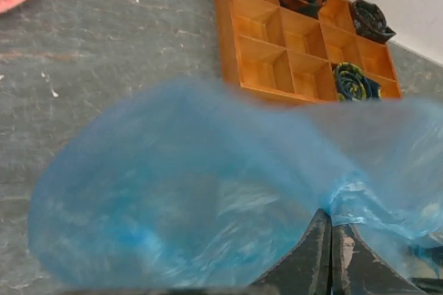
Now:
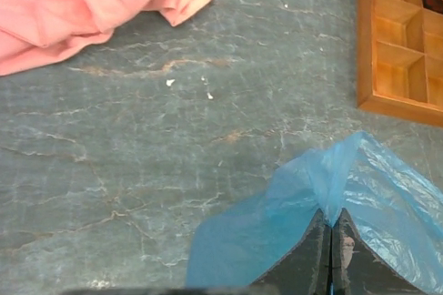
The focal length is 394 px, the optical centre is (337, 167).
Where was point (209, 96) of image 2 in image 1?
[54, 94]
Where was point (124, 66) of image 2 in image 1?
out of view
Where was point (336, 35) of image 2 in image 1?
[196, 32]
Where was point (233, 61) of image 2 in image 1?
[80, 56]
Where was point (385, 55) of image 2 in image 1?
[248, 51]
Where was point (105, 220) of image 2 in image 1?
out of view
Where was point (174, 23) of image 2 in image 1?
out of view
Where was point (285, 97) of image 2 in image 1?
[146, 94]
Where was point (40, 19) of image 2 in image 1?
out of view
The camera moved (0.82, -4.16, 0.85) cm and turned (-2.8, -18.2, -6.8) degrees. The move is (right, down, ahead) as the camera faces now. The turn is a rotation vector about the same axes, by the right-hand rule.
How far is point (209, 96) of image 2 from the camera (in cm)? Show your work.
In image 1: (54, 94)
Lens distortion: small
With the camera's turn undone = (54, 94) rotated by (2.8, 18.2, 6.8) degrees = (220, 64)
Parallax in y = 64 - 96 = -32 px
Pixels from centre = 64 - 167 = -103 px
Depth = (focal length · move down - pixels from centre · move ahead) / parallax = (394 · (-4.16) - (-103) · 0.85) / (-32) = (-1639.04 - (-87.55)) / (-32) = -1551.49 / (-32) = 48.5 cm
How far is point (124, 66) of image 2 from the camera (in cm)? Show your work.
In image 1: out of view, so can't triangulate
Depth by eye ≈ 44.3 cm
